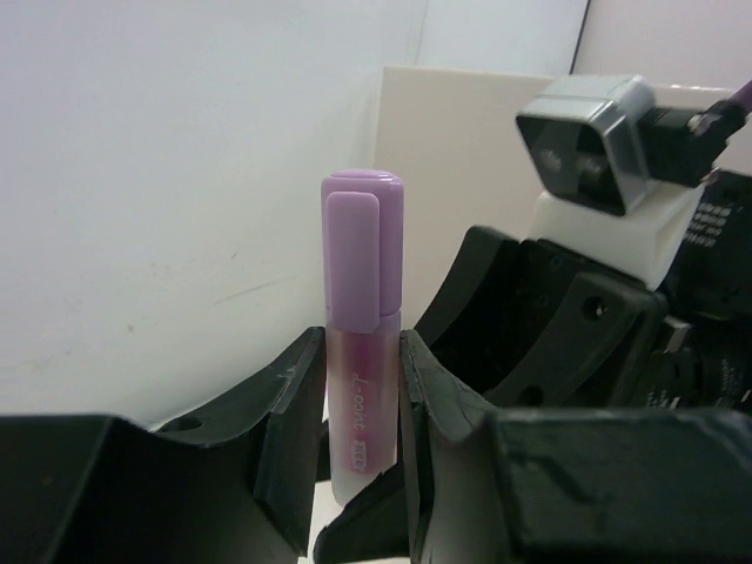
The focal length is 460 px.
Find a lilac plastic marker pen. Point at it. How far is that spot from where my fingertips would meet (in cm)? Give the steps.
Where the fingertips would meet: pixel (361, 338), depth ≈ 14.9 cm
Lilac plastic marker pen: pixel (361, 200), depth ≈ 11.5 cm
Ahead = object depth - fingertip depth = 11.5 - 14.9 = -3.4 cm
Right of the fingertips ≈ 0.1 cm
Down from the fingertips ≈ -3.8 cm
Total distance = √(ahead² + right² + down²) = √((-3.4)² + 0.1² + (-3.8)²) = 5.1 cm
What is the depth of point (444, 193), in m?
0.854
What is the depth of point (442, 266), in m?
0.893
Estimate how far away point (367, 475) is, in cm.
14.5
